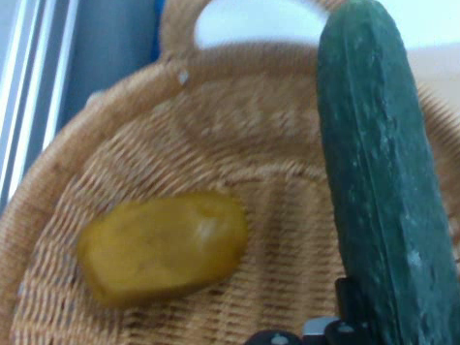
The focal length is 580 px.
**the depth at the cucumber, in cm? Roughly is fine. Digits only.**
15

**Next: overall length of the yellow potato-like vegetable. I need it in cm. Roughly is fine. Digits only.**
9

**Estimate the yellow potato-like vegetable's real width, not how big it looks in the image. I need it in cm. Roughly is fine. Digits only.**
5

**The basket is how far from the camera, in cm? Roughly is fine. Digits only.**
33

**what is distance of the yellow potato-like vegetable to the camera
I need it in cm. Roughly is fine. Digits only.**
30

